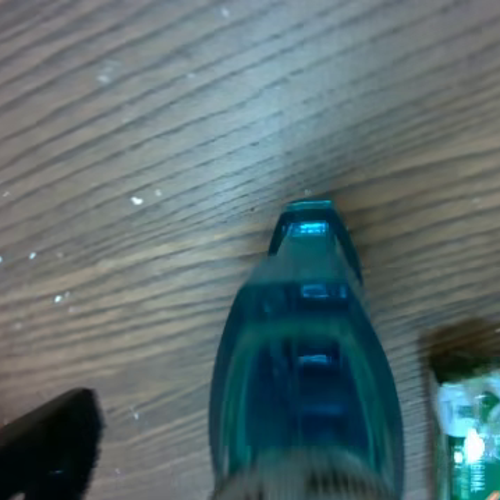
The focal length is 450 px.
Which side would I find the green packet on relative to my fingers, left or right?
right
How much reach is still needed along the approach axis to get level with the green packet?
8.2 cm
